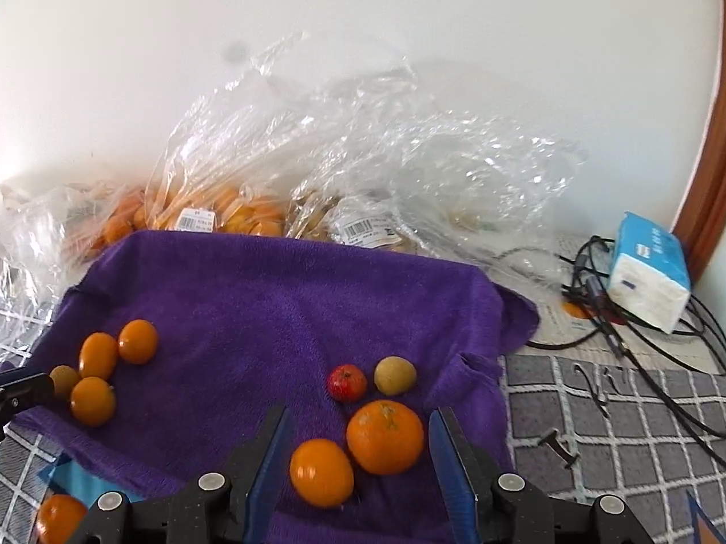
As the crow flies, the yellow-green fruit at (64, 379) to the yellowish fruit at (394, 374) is 23.9 centimetres.
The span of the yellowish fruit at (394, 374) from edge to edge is 2.6 centimetres.
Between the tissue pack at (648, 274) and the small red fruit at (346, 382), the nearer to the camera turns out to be the small red fruit.
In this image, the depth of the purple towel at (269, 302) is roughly 27.2 centimetres.
